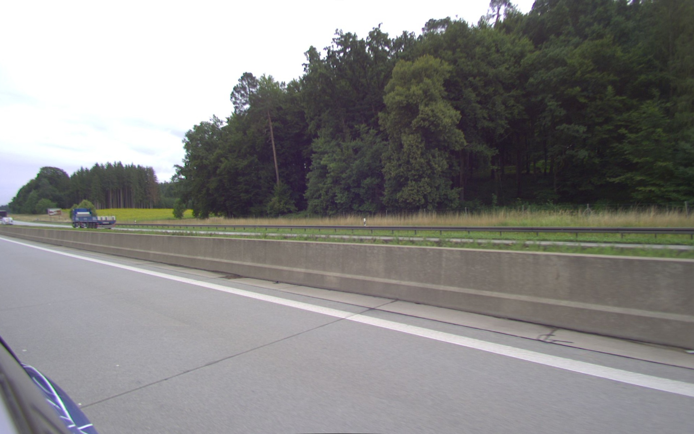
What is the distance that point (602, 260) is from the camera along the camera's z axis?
4.58 m

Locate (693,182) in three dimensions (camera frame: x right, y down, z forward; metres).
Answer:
(33.79, -3.07, 34.68)

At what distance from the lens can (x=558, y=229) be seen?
20273 millimetres

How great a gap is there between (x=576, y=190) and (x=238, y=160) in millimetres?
62232

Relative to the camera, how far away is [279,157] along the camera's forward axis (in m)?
75.3

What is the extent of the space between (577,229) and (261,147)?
63.4 meters

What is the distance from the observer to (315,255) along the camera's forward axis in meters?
7.93

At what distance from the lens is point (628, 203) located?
45545 millimetres

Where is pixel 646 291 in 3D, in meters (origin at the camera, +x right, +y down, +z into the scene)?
(3.62, 0.87, 4.28)

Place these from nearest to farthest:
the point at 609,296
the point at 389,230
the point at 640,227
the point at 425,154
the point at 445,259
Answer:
the point at 609,296, the point at 445,259, the point at 640,227, the point at 389,230, the point at 425,154

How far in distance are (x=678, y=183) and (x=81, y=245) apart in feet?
161

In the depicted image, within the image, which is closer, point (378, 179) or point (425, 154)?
point (425, 154)

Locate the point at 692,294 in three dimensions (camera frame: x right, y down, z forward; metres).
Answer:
(3.90, 0.86, 4.01)

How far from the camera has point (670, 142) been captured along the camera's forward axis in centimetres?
4202

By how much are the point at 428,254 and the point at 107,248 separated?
16.7m

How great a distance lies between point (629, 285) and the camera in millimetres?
4373

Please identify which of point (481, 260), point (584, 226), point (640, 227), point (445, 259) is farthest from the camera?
point (584, 226)

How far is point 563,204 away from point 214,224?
4870cm

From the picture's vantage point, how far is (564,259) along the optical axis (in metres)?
4.84

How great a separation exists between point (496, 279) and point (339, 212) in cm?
4107

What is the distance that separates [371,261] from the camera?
6887 mm

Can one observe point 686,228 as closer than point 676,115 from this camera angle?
Yes

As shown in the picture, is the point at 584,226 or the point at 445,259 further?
the point at 584,226
